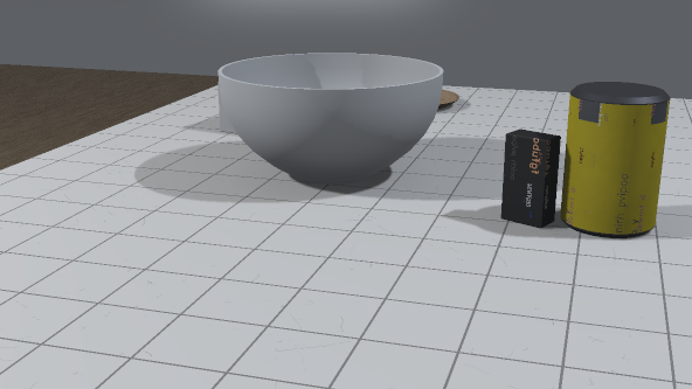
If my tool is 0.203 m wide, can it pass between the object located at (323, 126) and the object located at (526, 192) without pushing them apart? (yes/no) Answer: No
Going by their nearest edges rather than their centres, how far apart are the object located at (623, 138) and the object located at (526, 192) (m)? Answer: Approx. 0.005 m
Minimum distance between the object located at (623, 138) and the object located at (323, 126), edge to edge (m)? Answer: Approx. 0.129 m
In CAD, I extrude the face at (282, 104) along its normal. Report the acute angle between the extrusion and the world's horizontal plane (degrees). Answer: Approx. 4 degrees
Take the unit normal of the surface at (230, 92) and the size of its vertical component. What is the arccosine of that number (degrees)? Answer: Approx. 86 degrees
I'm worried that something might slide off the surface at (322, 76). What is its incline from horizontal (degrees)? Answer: Approx. 81 degrees
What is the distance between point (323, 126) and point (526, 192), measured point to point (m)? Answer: Approx. 0.175 m
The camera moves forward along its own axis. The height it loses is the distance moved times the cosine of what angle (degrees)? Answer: Approx. 72 degrees
